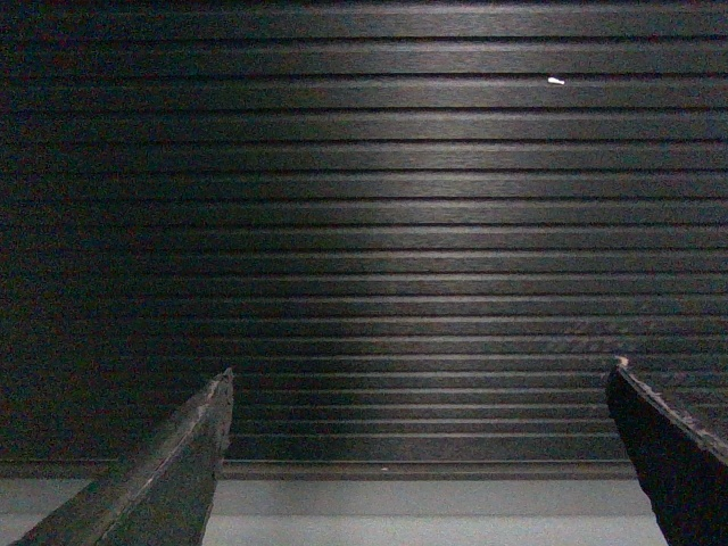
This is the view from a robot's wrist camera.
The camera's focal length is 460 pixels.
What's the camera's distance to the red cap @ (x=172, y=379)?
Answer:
I can't tell, because I don't see any red cap.
